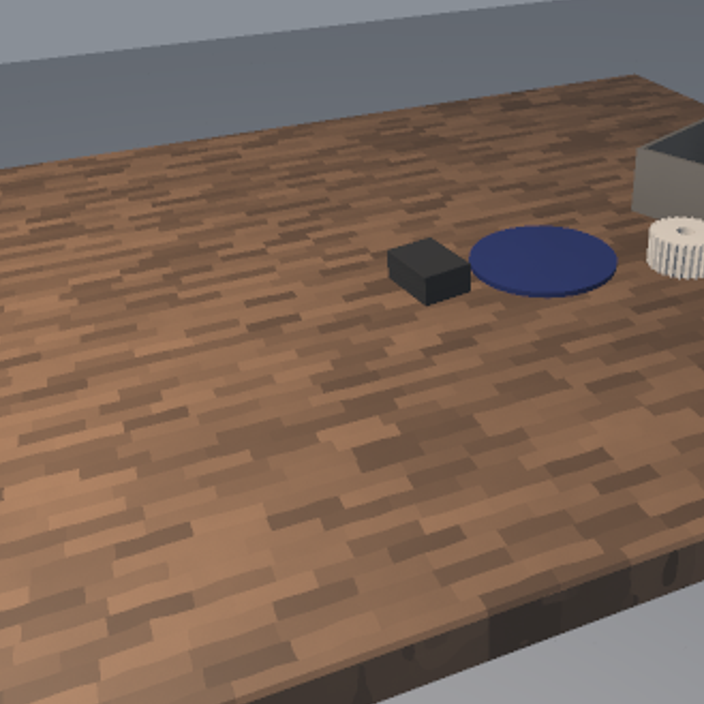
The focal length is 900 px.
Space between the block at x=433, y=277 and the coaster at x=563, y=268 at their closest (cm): 1.4
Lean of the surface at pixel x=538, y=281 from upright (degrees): 89
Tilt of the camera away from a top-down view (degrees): 57
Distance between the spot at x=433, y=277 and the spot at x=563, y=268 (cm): 9.5
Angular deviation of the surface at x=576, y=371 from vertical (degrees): 90
